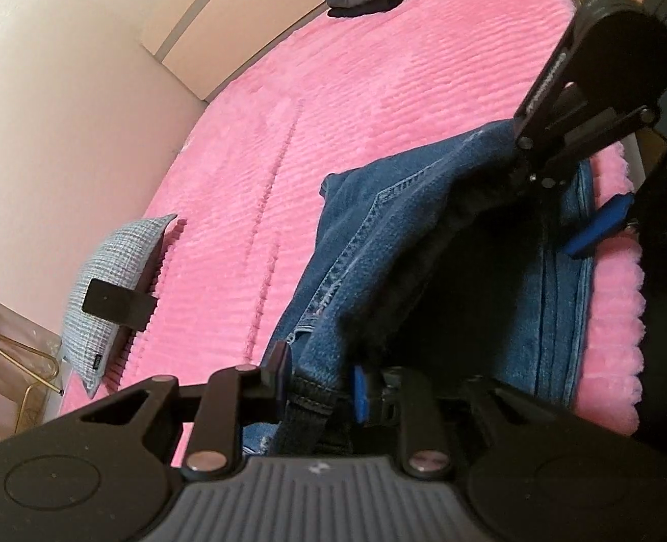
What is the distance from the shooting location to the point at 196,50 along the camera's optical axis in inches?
50.25

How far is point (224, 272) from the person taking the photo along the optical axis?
1.805ft

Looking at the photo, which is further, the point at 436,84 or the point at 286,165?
the point at 286,165

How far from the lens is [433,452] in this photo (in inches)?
2.58

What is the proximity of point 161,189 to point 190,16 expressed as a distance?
0.69 m

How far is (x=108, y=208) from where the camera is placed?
1193mm

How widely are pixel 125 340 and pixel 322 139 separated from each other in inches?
23.39

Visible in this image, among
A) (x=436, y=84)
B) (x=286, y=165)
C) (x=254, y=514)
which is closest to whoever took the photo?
(x=254, y=514)

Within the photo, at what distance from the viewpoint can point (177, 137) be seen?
4.631 feet

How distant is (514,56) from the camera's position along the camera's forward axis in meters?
0.33

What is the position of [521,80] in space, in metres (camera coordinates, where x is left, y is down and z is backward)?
(-0.187, -0.188, -0.309)

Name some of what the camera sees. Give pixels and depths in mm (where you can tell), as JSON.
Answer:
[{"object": "blue jeans", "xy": [428, 221]}, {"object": "pink ribbed blanket", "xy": [326, 87], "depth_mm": 635}, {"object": "grey checked cushion", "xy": [116, 256], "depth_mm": 736}]

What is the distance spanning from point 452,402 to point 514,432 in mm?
23

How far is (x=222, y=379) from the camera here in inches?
3.89

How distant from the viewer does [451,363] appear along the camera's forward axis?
0.23 m

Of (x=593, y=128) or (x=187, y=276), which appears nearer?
(x=593, y=128)

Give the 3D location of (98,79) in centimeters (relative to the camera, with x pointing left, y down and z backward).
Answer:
(91.9, -75.6, -114.3)

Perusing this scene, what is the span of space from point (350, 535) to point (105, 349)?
79.2cm
